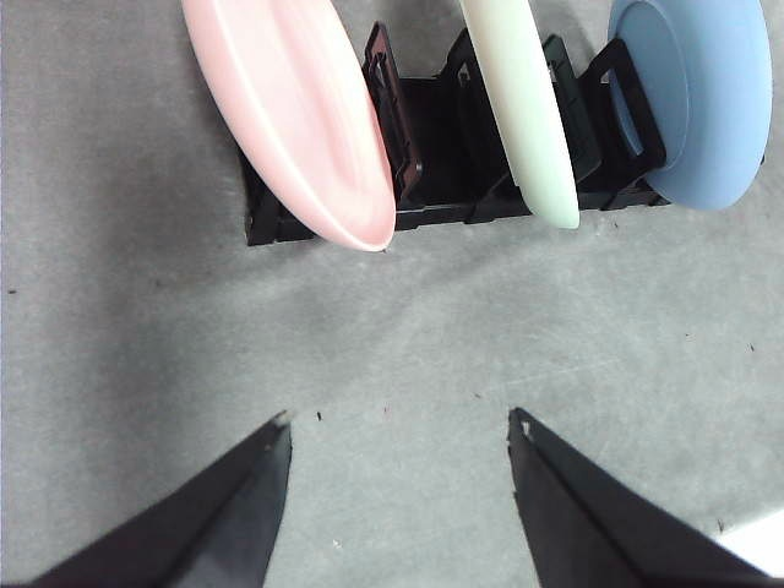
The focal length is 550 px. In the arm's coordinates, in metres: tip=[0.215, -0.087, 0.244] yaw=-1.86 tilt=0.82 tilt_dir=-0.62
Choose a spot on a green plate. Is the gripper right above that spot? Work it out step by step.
Green plate: pixel (522, 99)
Going straight down, the gripper lands at: (275, 494)
Error right in the image ≈ 0.087 m
Error up in the image ≈ 0.178 m
Image right, in the arm's axes = (cos(yaw), sin(yaw)) = (cos(-1.86), sin(-1.86)) = (-0.285, -0.958)
Image up, in the arm's axes = (-sin(yaw), cos(yaw)) = (0.958, -0.285)
Move = error right · image right + error up · image up = 0.087 · (-0.285, -0.958) + 0.178 · (0.958, -0.285) = (0.146, -0.134) m
New position = tip + move = (0.215, -0.087) + (0.146, -0.134) = (0.361, -0.221) m
Length of the move = √(0.146² + (-0.134)²) = 0.198 m
Lined up (within 0.02 m)? 0.198 ≥ 0.02, so no
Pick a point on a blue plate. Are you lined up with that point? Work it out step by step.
Blue plate: pixel (703, 99)
Going straight down, the gripper lands at: (275, 494)
Error right in the image ≈ 0.230 m
Error up in the image ≈ 0.231 m
Image right, in the arm's axes = (cos(yaw), sin(yaw)) = (cos(-1.86), sin(-1.86)) = (-0.285, -0.958)
Image up, in the arm's axes = (-sin(yaw), cos(yaw)) = (0.958, -0.285)
Move = error right · image right + error up · image up = 0.230 · (-0.285, -0.958) + 0.231 · (0.958, -0.285) = (0.156, -0.286) m
New position = tip + move = (0.215, -0.087) + (0.156, -0.286) = (0.371, -0.373) m
Length of the move = √(0.156² + (-0.286)²) = 0.326 m
Lined up (within 0.02 m)? 0.326 ≥ 0.02, so no
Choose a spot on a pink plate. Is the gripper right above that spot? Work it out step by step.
Pink plate: pixel (293, 112)
Going straight down, the gripper lands at: (275, 494)
Error right in the image ≈ -0.018 m, ignoring height (the point only appears right of the landing spot because of the viewpoint)
Error up in the image ≈ 0.194 m
Image right, in the arm's axes = (cos(yaw), sin(yaw)) = (cos(-1.86), sin(-1.86)) = (-0.285, -0.958)
Image up, in the arm's axes = (-sin(yaw), cos(yaw)) = (0.958, -0.285)
Move = error right · image right + error up · image up = -0.018 · (-0.285, -0.958) + 0.194 · (0.958, -0.285) = (0.191, -0.038) m
New position = tip + move = (0.215, -0.087) + (0.191, -0.038) = (0.406, -0.125) m
Length of the move = √(0.191² + (-0.038)²) = 0.195 m
Lined up (within 0.02 m)? 0.195 ≥ 0.02, so no
